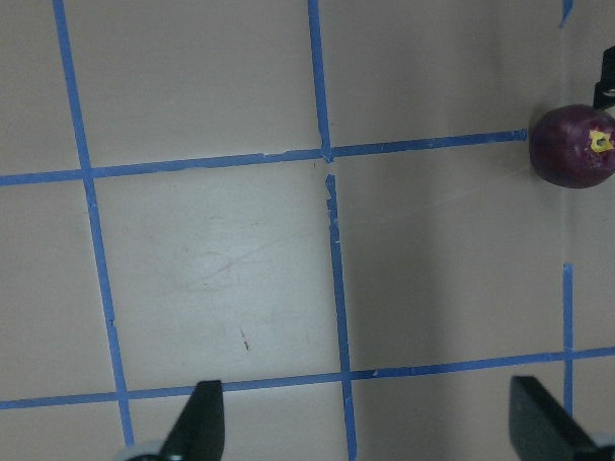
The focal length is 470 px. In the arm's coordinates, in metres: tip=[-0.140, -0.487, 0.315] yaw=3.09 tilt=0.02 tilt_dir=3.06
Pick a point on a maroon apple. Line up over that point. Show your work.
Maroon apple: pixel (578, 145)
Where the gripper would land: (333, 240)
Error right in the picture ≈ 0.206 m
Error up in the picture ≈ 0.088 m
Picture right, in the arm's axes = (cos(yaw), sin(yaw)) = (cos(3.09), sin(3.09)) = (-0.999, 0.052)
Picture up, in the arm's axes = (-sin(yaw), cos(yaw)) = (-0.052, -0.999)
Move = error right × picture right + error up × picture up = 0.206 × (-0.999, 0.052) + 0.088 × (-0.052, -0.999) = (-0.210, -0.077) m
Target = tip + move = (-0.140, -0.487) + (-0.210, -0.077) = (-0.350, -0.564) m
Distance to move = √((-0.210)² + (-0.077)²) = 0.224 m
Lined up before moving (within 0.02 m)? 0.224 ≥ 0.02, so no
